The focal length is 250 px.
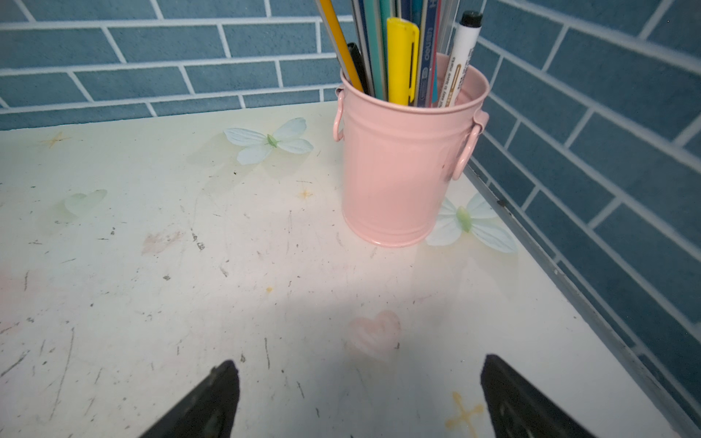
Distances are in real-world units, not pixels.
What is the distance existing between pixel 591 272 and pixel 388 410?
24.3 cm

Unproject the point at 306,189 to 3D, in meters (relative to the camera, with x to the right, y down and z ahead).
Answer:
(-0.051, -0.038, 0.267)

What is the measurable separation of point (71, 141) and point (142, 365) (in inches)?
12.44

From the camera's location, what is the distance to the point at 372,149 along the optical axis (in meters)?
0.162

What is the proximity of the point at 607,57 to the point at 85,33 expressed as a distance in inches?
21.28

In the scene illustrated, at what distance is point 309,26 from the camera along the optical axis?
328mm

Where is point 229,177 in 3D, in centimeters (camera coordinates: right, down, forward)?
(-13.9, -5.2, 27.5)

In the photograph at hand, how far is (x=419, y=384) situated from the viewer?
0.157 meters

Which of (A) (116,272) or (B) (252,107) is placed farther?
(B) (252,107)

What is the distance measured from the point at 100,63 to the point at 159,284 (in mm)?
316

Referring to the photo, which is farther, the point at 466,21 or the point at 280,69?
the point at 280,69

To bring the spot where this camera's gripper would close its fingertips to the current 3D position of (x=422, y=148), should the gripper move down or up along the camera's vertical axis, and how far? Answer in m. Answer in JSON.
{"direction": "up", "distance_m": 0.095}

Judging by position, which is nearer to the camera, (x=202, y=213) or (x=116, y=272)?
(x=116, y=272)

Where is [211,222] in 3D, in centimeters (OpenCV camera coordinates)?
(-13.5, -0.4, 23.3)

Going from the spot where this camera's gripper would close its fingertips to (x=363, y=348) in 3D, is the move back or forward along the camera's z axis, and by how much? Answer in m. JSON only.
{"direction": "forward", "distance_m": 0.074}

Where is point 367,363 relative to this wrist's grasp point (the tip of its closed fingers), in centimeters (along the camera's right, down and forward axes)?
(0.8, 3.4, 6.8)

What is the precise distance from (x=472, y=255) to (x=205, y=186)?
0.910 ft

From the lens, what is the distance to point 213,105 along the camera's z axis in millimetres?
370

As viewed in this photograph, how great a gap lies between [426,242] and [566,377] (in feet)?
0.418

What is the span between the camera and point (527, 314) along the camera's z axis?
19.1 cm

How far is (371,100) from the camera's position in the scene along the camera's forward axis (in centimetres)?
14.1

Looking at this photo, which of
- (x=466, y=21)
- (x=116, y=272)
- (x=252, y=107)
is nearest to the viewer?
(x=466, y=21)

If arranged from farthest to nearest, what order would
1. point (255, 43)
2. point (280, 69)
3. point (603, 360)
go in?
1. point (280, 69)
2. point (255, 43)
3. point (603, 360)

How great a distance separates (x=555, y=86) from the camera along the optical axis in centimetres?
24.6

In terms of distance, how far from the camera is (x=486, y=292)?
201 millimetres

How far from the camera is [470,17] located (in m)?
0.151

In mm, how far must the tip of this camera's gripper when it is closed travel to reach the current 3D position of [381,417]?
76
